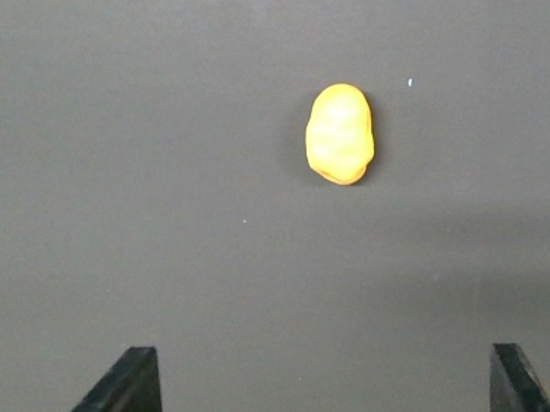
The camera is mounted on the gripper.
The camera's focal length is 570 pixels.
(1) In the direction the gripper is pointing, how far off is the potato at 338,132?
[A] 0.23 m
[B] 0.10 m
[C] 0.36 m
[D] 0.15 m
Solution: C
(2) Which direction along the image's vertical axis must the gripper shift to point at the potato at 338,132?
[A] down
[B] up
Solution: B
